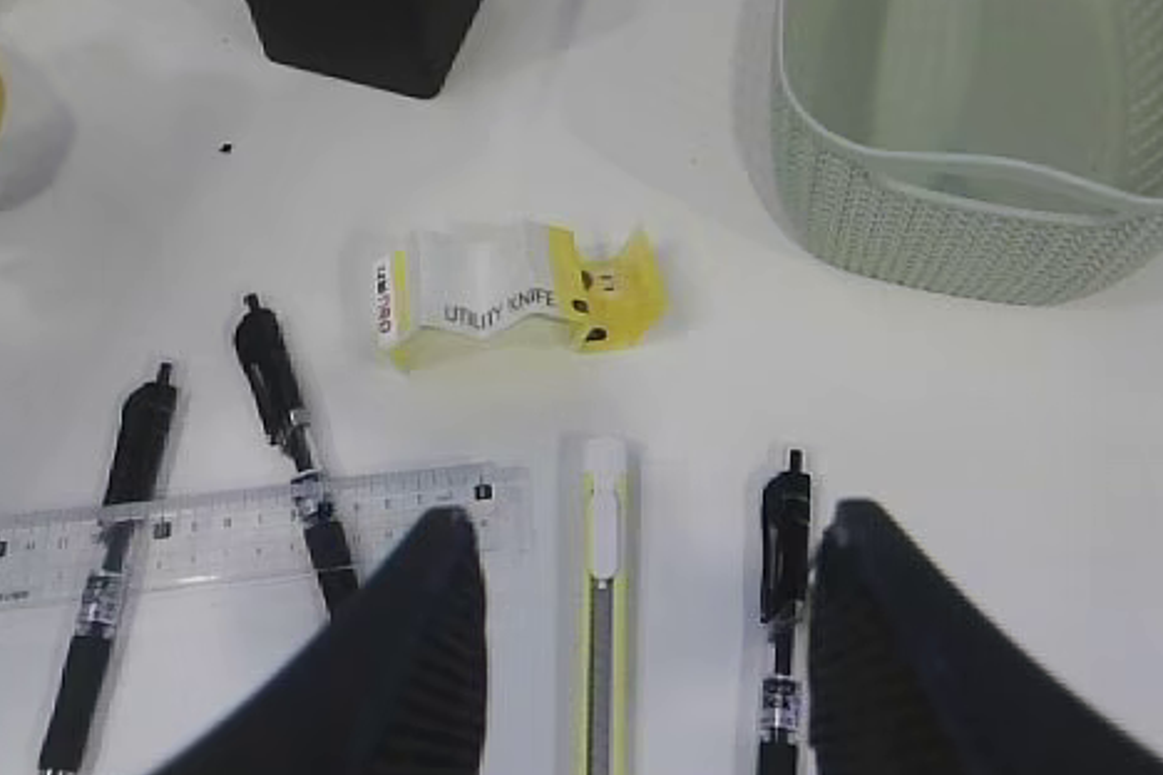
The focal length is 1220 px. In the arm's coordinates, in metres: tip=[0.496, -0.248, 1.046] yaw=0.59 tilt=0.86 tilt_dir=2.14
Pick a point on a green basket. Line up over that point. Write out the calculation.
Green basket: pixel (1022, 31)
Where the gripper would land: (612, 744)
Offset right in the image ≈ 0.174 m
Offset up in the image ≈ 0.279 m
Image right, in the arm's axes = (cos(yaw), sin(yaw)) = (cos(0.59), sin(0.59)) = (0.831, 0.556)
Image up, in the arm's axes = (-sin(yaw), cos(yaw)) = (-0.556, 0.831)
Move = offset right × image right + offset up × image up = 0.174 × (0.831, 0.556) + 0.279 × (-0.556, 0.831) = (-0.011, 0.329) m
Target = tip + move = (0.496, -0.248) + (-0.011, 0.329) = (0.485, 0.081) m
Length of the move = √((-0.011)² + 0.329²) = 0.329 m
Already lined up (within 0.02 m)? 0.329 ≥ 0.02, so no
